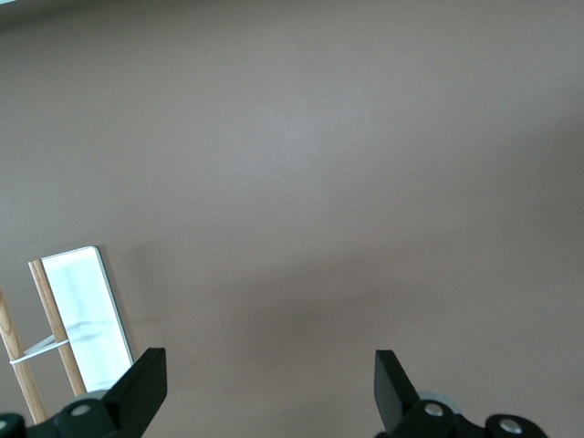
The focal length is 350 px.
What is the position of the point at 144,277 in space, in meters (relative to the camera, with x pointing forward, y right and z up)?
(0.579, -0.247, -0.090)

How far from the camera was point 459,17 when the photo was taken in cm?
51.7

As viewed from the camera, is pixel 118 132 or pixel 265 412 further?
pixel 265 412

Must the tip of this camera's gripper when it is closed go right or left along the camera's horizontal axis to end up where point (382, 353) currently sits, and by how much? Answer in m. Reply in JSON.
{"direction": "right", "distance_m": 0.046}

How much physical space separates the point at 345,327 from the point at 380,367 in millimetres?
455

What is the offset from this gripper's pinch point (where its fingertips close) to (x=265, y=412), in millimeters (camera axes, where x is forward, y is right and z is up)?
(435, -40, -262)

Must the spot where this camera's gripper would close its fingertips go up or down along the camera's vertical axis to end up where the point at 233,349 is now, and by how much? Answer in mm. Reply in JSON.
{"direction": "down", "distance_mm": 148}

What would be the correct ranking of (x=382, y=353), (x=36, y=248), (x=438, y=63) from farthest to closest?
(x=36, y=248), (x=438, y=63), (x=382, y=353)

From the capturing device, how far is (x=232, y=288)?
22.70 inches

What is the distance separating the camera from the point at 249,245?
0.57 meters

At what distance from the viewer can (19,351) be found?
472 millimetres

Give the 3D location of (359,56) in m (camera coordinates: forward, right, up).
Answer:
(0.528, 0.098, 0.251)

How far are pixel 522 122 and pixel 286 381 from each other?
556 millimetres

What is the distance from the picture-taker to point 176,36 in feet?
1.75

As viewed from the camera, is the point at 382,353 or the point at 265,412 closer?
the point at 382,353

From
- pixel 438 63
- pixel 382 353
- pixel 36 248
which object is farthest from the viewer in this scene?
pixel 36 248

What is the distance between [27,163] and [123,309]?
281 mm

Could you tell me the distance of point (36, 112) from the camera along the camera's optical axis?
554 mm

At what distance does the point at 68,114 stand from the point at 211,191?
10.03 inches

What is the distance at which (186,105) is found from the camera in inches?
21.46

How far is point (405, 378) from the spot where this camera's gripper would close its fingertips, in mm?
64

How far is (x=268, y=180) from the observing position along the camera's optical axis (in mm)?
555

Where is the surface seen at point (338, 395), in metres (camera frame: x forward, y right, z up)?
(0.592, 0.073, -0.290)

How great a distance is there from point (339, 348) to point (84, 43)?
2.058ft

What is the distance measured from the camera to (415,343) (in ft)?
1.90

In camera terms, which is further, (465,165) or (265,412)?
(265,412)

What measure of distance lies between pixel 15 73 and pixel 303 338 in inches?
24.37
